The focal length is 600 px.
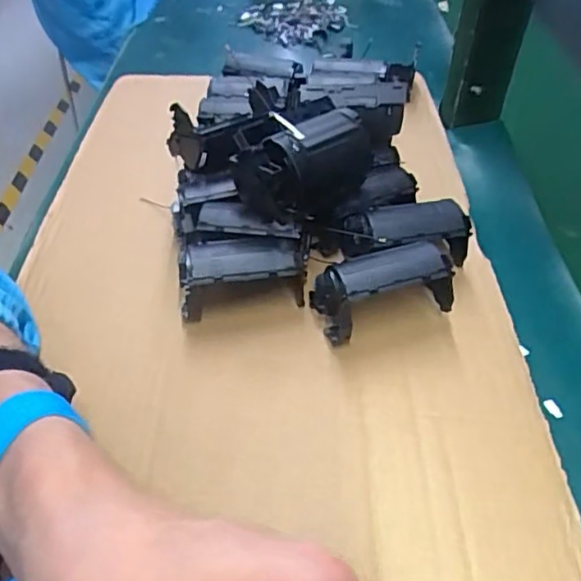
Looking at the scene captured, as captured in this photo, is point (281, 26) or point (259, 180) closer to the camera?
point (259, 180)

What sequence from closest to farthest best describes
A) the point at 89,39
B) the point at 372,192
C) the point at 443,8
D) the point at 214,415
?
the point at 214,415
the point at 372,192
the point at 443,8
the point at 89,39

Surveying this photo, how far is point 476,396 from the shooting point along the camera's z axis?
309mm

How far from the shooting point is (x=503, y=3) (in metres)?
0.430

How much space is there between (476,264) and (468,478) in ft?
0.506

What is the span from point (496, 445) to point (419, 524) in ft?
0.187

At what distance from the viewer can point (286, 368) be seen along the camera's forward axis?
0.325 m

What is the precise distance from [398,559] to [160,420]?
0.130 m

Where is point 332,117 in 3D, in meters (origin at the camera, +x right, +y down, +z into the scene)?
(0.025, -0.101, 0.353)

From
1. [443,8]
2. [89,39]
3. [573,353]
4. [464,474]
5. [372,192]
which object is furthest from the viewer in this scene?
[89,39]

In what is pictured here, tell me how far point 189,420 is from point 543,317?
0.707 feet

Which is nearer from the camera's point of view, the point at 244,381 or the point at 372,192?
the point at 244,381

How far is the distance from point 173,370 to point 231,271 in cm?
6.3

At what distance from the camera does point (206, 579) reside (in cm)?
14.8

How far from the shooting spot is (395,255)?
326 mm

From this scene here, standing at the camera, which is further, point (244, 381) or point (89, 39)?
point (89, 39)

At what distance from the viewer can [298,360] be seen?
1.079 ft

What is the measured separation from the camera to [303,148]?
33.3 centimetres

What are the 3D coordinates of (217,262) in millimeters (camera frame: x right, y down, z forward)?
(-40, -16, 333)

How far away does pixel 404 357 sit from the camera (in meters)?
0.330

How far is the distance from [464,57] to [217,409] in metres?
0.340

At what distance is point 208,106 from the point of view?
0.450 metres

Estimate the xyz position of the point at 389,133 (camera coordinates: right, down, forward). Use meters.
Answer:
(0.066, -0.105, 0.404)
